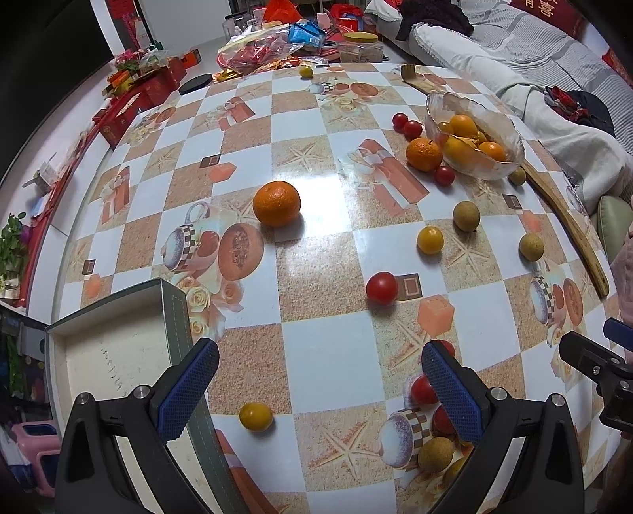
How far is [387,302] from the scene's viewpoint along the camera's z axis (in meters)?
0.16

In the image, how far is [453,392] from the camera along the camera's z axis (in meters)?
0.07

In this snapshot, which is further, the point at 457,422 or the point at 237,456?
the point at 237,456

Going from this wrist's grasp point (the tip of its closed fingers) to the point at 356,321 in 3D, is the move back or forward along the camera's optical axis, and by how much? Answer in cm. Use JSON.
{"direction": "forward", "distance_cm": 3.8}

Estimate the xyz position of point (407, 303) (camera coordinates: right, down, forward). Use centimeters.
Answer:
(6.5, 2.5, 17.1)

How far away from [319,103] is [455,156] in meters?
0.20

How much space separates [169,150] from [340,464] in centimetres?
40.4

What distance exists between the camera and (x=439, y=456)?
0.11 metres

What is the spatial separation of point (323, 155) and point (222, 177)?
10.9 centimetres

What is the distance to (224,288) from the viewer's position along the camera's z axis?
185 mm

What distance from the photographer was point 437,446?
11.5 cm

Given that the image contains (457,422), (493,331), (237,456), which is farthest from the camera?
(493,331)

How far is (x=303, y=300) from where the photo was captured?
6.98 inches

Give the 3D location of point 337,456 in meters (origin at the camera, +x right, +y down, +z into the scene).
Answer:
(0.013, 0.128, 0.132)

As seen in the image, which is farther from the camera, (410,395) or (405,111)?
(405,111)

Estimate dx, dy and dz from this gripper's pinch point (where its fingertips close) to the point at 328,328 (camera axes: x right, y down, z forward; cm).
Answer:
(0.7, 0.6, 3.8)

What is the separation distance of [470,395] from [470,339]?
0.12m

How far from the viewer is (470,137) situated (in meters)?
0.21

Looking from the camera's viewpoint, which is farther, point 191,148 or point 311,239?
point 191,148

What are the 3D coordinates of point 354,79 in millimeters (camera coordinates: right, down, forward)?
(58, -310, 305)

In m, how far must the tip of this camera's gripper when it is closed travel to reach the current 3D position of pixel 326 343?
0.04

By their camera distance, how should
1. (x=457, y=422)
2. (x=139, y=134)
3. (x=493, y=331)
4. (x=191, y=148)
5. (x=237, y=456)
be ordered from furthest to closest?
1. (x=139, y=134)
2. (x=191, y=148)
3. (x=493, y=331)
4. (x=237, y=456)
5. (x=457, y=422)

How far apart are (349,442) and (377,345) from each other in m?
0.07

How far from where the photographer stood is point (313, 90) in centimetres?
29.4

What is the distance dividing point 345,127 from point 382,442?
0.31 meters

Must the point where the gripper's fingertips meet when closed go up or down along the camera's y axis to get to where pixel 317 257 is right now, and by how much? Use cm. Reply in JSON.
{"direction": "up", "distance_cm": 4.5}

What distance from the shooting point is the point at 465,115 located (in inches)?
8.81
